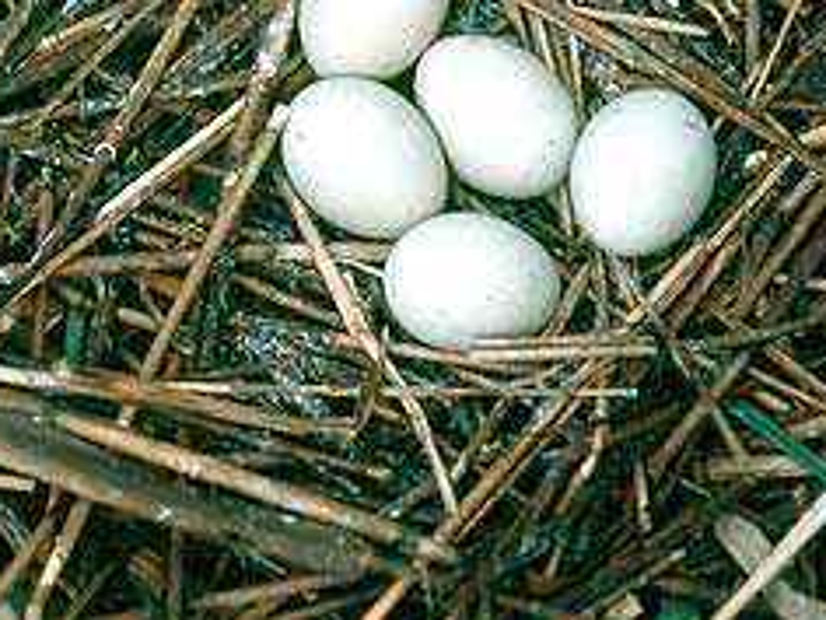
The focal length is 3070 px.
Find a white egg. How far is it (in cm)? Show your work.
Pixel: (470, 281)
Edge pixels: (383, 278), (561, 285)
Size in the image = √((561 − 383)² + (285 − 278)²) = 178 px
Real size ≈ 5.3 cm
Depth = focal length × real size / size in the image = 3070 × 5.3 / 178 = 91.4 cm
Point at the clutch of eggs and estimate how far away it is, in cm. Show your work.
Pixel: (467, 141)
Edge pixels: (299, 15), (642, 257)
Size in the image = √((642 − 299)² + (257 − 15)²) = 420 px
Real size ≈ 12.8 cm
Depth = focal length × real size / size in the image = 3070 × 12.8 / 420 = 93.6 cm
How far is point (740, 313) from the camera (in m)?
0.91
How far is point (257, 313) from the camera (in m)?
0.95
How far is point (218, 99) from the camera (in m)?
0.97
